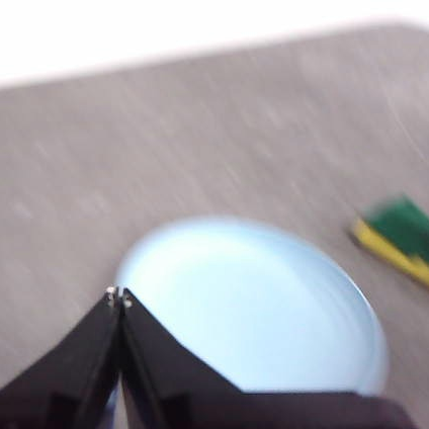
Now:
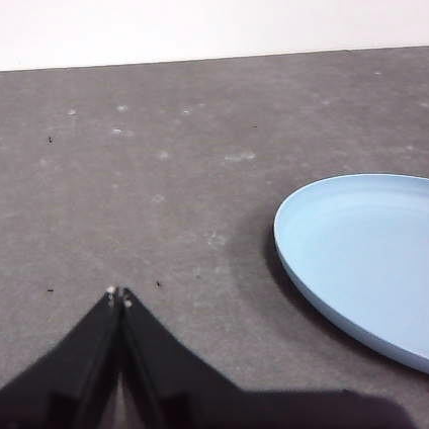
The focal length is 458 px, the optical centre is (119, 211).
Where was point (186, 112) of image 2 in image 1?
[41, 149]
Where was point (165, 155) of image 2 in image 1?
[22, 207]
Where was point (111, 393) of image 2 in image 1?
on the gripper
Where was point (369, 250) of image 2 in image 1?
[193, 296]
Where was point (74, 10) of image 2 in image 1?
out of view
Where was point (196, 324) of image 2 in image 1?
hidden
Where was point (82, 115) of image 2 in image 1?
out of view
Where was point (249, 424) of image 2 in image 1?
on the gripper
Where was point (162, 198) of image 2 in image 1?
[19, 262]
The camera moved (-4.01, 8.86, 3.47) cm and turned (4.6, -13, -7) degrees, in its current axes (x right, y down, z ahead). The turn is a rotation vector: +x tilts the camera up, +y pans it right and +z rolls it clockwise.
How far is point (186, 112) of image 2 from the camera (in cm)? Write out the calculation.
Same point in image 1: (41, 149)
Lens distortion: small
Corrected for the turn = (41, 149) rotated by (-4.6, 13, 7) degrees = (151, 184)
Parallax in y = 184 − 112 = 72 px
Pixels from centre = 184 − 211 = -27 px
Depth = (focal length × move down − pixels from centre × move ahead) / parallax = (458 × 8.86 − (-27) × 3.47) / 72 = (4057.88 − (-93.69)) / 72 = 4151.57 / 72 = 57.7 cm
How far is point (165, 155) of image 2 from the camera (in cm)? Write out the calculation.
Same point in image 1: (22, 207)
Lens distortion: small
Corrected for the turn = (22, 207) rotated by (-4.6, 13, 7) degrees = (126, 238)
Parallax in y = 238 − 155 = 83 px
Pixels from centre = 238 − 211 = 27 px
Depth = (focal length × move down − pixels from centre × move ahead) / parallax = (458 × 8.86 − 27 × 3.47) / 83 = (4057.88 − 93.69) / 83 = 3964.19 / 83 = 47.8 cm
